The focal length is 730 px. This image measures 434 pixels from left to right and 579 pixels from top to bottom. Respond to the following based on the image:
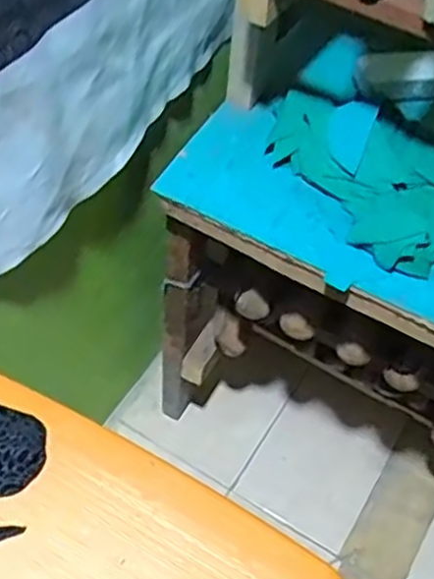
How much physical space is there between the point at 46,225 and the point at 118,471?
0.32m

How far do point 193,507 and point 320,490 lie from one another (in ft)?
2.79

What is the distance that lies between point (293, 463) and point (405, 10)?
0.89 m

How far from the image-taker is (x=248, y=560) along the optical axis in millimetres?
524

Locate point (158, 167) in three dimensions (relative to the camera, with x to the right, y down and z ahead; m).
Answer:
(-0.079, -0.163, 0.988)

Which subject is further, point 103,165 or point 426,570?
point 426,570

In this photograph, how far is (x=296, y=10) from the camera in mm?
899

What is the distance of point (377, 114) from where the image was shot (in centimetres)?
86.6

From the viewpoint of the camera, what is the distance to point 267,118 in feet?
3.01

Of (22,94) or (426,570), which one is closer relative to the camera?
(22,94)

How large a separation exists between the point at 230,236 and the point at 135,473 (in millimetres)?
378

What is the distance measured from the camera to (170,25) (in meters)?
0.81

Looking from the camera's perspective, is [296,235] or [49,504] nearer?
[49,504]

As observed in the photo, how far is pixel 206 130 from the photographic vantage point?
2.981 ft

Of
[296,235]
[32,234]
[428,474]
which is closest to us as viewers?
[32,234]

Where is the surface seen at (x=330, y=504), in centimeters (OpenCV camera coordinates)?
(20.9, 39.8, 133.2)

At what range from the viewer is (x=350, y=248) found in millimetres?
835

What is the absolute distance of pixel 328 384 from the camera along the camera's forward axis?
135.8 centimetres

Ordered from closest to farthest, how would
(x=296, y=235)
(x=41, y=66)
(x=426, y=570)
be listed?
(x=41, y=66) < (x=296, y=235) < (x=426, y=570)

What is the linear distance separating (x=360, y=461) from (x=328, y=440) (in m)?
0.07

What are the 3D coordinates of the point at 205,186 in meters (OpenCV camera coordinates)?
(-0.014, -0.121, 0.868)

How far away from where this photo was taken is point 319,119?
0.88m

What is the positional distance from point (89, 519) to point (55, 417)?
0.292 feet
